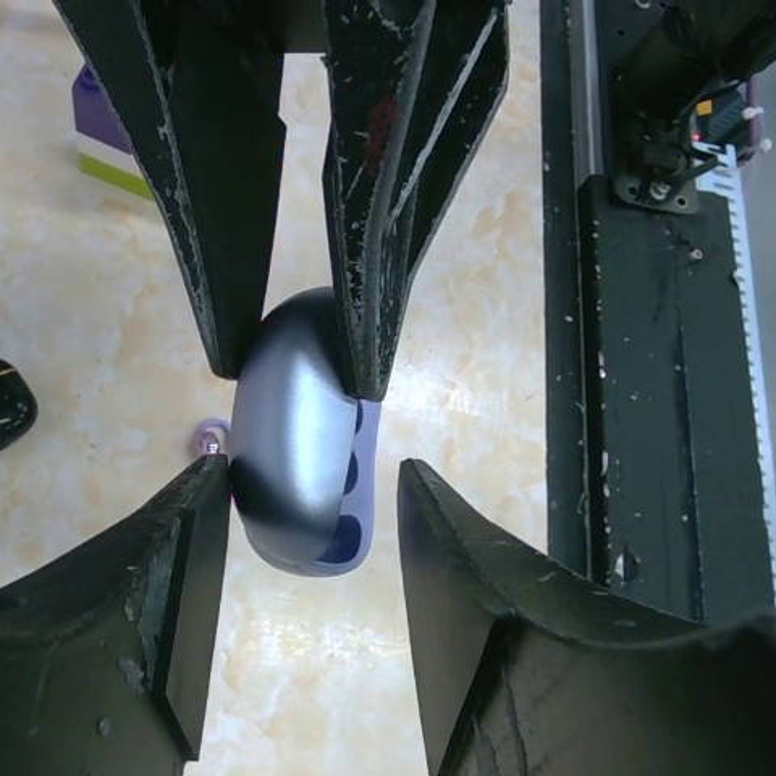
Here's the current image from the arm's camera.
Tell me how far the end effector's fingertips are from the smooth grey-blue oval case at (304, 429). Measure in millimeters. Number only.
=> 15
